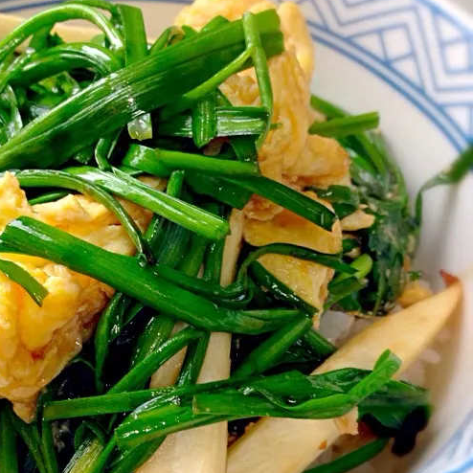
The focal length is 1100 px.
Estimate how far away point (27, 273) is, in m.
0.16
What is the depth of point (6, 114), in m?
0.19
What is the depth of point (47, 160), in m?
0.17
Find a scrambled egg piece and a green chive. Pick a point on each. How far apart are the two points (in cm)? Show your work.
Scrambled egg piece: at (5, 307), depth: about 15.4 cm
Green chive: at (9, 470), depth: about 17.0 cm
Offset across the image: about 2.6 cm
Depth offset = 17.0 - 15.4 = 1.6 cm
Total distance = sqrt(offset across the image^2 + depth offset^2) = sqrt(2.6^2 + 1.6^2) = 3.1 cm
